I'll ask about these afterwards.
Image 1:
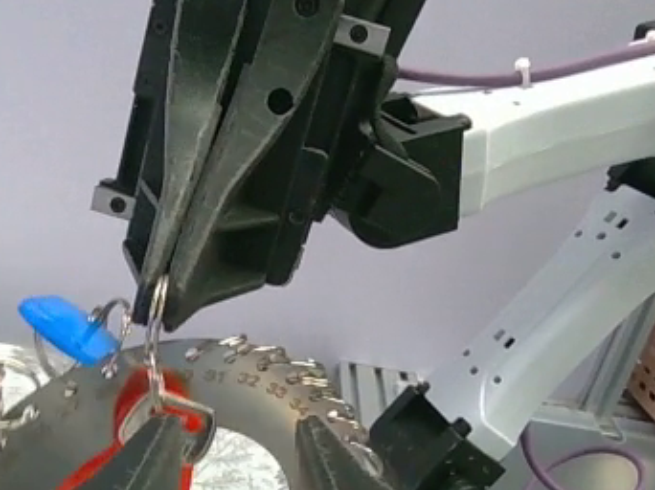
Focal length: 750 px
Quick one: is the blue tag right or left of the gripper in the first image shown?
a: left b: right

a

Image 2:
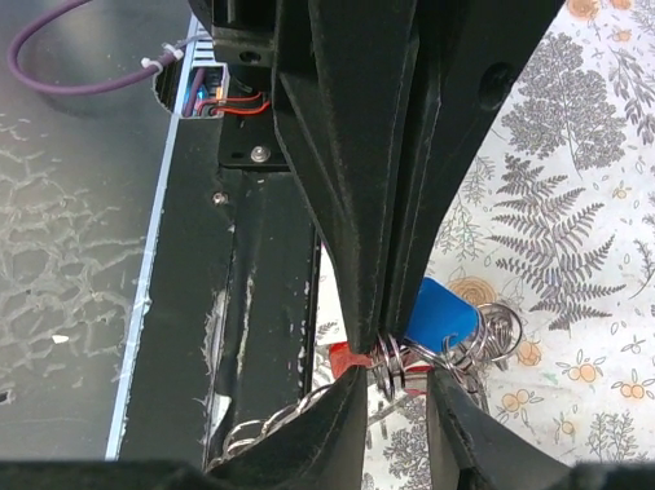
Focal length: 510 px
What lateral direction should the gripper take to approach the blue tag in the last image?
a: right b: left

a

